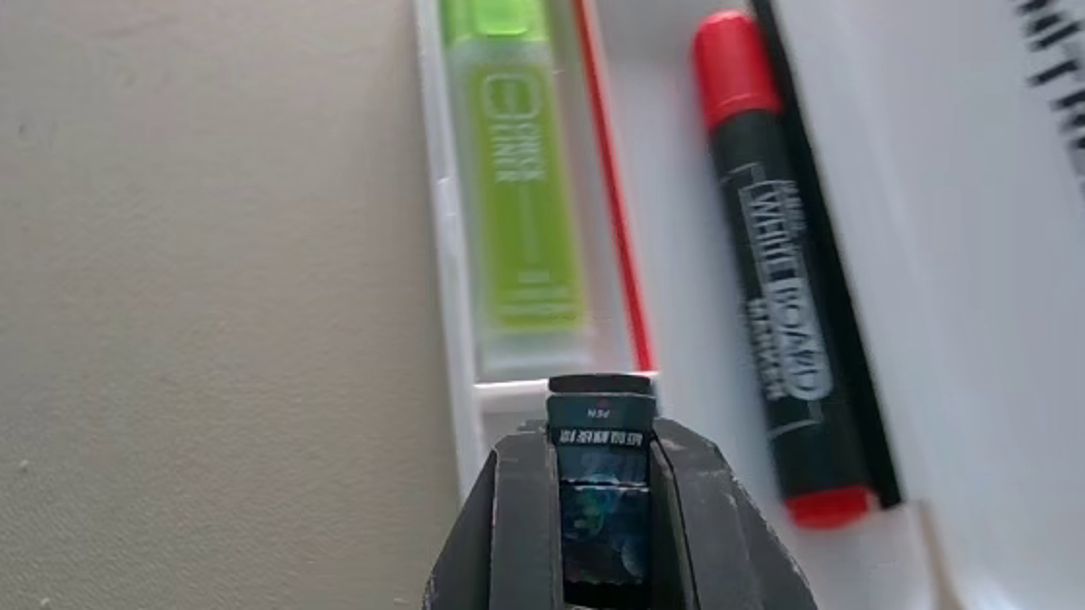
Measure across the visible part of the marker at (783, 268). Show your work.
True span ~ 1.5 cm
Endpoints: (742, 278), (814, 262)
Span in the image = sqrt((814 - 742)**2 + (278 - 262)**2) = 74 px
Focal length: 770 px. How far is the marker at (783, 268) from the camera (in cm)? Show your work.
Distance from the camera = focal length * true span / span in the image = 770 * 1.5 / 74 = 15.6 cm
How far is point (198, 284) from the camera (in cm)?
16.4
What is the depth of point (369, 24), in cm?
19.2
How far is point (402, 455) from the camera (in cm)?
15.9
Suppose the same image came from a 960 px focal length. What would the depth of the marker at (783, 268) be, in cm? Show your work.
Distance from the camera = focal length * true span / span in the image = 960 * 1.5 / 74 = 19.5 cm
